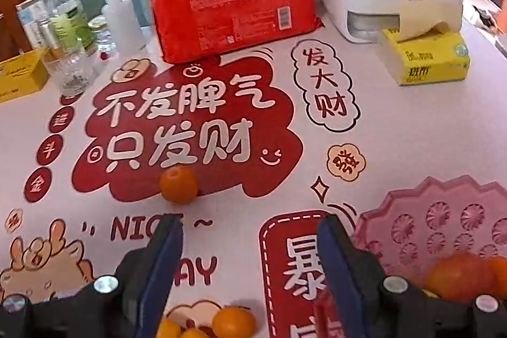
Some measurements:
I need the red apple @ (458, 275) at the red drink pack @ (232, 4). Do I move it left or right in the picture? left
is the lone orange @ (179, 182) less than 80 millimetres across
Reply YES or NO. YES
Thinking about the red apple @ (458, 275), would the lone orange @ (179, 182) need to go farther away from the camera or closer to the camera to end up in the same spot? closer
left or right: which way does the small yellow box @ (14, 76) go to reach the yellow tissue box @ (426, 57)? right
I'm trying to figure out the layout here. Is the red apple @ (458, 275) on the left or the right of the lone orange @ (179, 182) in the photo? right
For the lone orange @ (179, 182) to reach the small yellow box @ (14, 76), which depth direction relative to the camera is needed: farther or closer? farther
Moving the red drink pack @ (232, 4) toward the red apple @ (458, 275): up or down, as seen in the picture? down
would the yellow tissue box @ (426, 57) travel farther from the camera or closer to it on its way to the red apple @ (458, 275)? closer
